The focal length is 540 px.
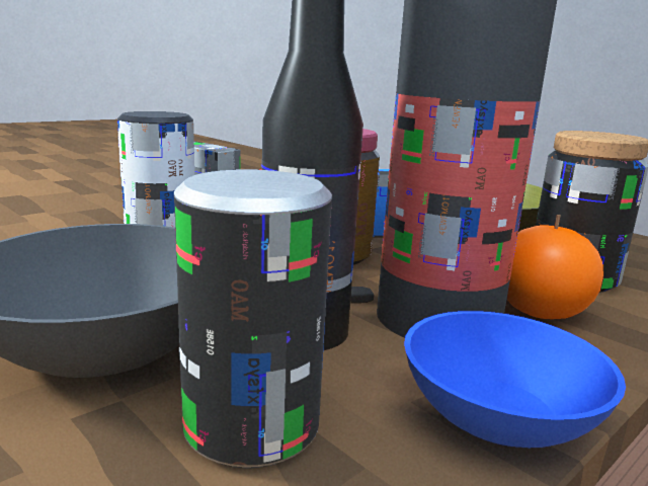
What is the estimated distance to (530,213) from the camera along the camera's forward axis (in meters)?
0.512

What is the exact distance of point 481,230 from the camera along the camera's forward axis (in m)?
0.331

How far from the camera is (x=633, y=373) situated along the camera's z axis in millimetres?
337

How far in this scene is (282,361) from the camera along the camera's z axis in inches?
8.77

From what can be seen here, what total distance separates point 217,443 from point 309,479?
4.3 cm

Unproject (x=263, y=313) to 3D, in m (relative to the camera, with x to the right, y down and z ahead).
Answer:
(-0.024, 0.028, 0.213)

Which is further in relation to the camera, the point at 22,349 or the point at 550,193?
the point at 550,193

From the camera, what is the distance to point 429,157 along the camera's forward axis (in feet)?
1.064

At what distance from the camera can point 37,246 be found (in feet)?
1.179

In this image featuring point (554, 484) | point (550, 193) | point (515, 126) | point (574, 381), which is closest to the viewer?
point (554, 484)

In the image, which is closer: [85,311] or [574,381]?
[574,381]

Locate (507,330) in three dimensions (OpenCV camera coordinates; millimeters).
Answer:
(107, 51, 322)

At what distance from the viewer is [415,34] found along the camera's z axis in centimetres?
31.7

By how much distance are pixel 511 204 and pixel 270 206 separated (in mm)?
189

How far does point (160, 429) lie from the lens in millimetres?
260

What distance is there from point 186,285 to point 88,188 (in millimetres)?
570

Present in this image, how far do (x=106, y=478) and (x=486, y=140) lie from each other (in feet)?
0.845

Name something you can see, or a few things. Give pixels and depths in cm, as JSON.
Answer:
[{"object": "jar", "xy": [596, 192], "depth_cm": 42.8}, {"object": "can", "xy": [154, 163], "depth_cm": 46.6}, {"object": "bowl", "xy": [71, 290], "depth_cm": 36.6}]
